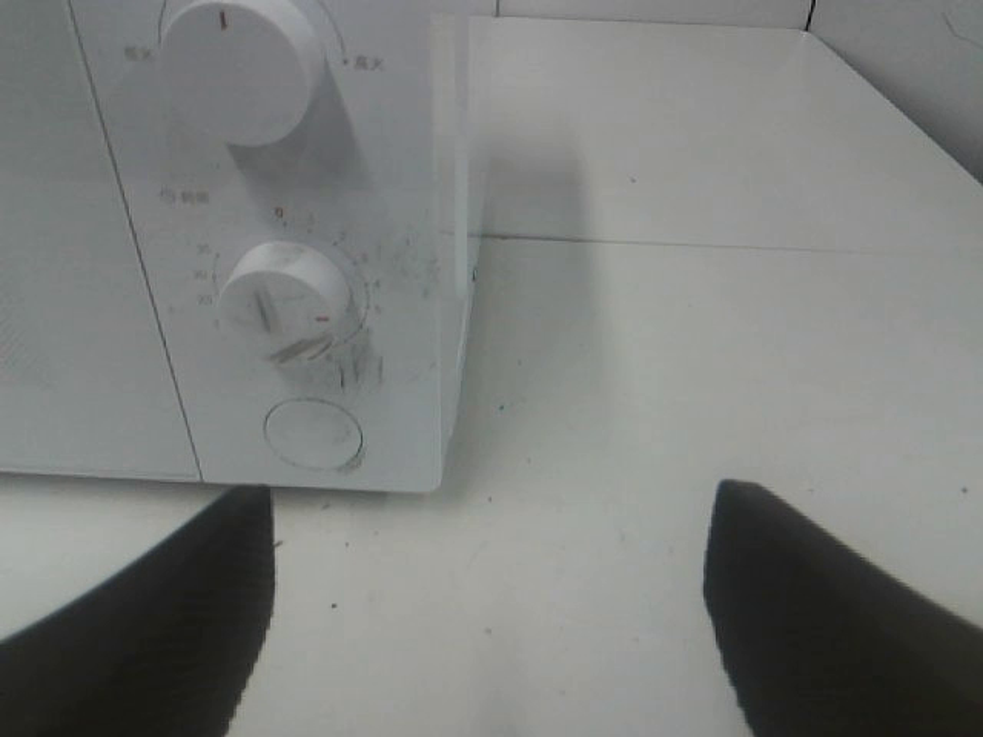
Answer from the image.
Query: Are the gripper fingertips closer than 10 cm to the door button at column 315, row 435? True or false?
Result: False
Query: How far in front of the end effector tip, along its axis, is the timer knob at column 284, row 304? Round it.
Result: Roughly 0.12 m
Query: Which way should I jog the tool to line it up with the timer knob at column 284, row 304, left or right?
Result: Left
